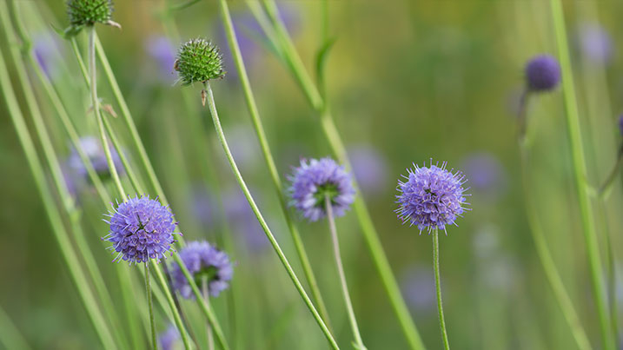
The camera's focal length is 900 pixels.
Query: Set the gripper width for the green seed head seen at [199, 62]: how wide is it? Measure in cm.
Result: 1.5 centimetres.
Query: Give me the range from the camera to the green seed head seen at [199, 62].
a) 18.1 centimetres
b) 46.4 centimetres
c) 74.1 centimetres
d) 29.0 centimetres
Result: d
